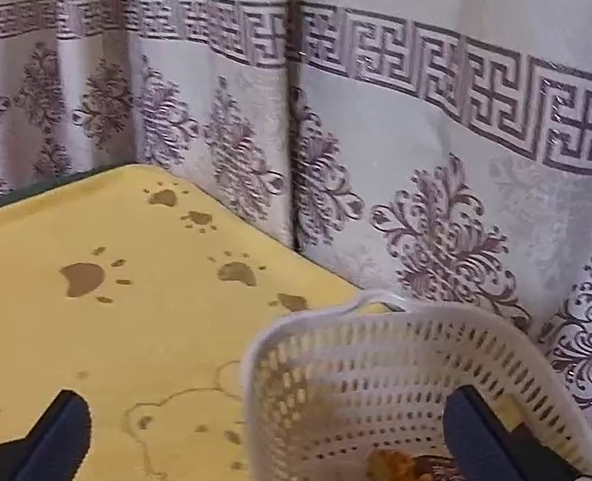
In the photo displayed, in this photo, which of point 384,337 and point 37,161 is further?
point 37,161

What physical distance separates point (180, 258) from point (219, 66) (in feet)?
0.556

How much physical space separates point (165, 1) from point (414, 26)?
0.918 feet

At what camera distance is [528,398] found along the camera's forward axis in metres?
0.232

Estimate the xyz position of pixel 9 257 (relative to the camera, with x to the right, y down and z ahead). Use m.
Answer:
(-0.247, 0.012, 0.353)

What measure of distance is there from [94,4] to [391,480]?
1.793 ft

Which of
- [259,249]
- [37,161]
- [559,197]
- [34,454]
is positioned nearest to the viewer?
[34,454]

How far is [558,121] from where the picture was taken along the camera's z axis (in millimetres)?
193

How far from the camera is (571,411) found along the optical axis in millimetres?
204

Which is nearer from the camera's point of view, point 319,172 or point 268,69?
point 268,69

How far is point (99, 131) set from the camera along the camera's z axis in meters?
0.540

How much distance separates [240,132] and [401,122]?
146 mm

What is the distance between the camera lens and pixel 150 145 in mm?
535

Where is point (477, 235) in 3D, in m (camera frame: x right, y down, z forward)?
(0.107, -0.003, 0.262)

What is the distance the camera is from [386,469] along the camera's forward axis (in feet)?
0.721

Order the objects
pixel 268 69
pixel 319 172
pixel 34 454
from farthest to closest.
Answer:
pixel 319 172
pixel 268 69
pixel 34 454

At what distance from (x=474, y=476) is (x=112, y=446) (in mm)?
209

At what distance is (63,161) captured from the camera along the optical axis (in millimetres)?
713

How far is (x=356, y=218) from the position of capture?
36.3cm

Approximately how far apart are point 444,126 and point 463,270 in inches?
3.52

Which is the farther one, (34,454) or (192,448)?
(192,448)

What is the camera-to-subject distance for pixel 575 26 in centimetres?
17.3

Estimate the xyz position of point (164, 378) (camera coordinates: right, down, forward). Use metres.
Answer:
(-0.083, 0.087, 0.281)
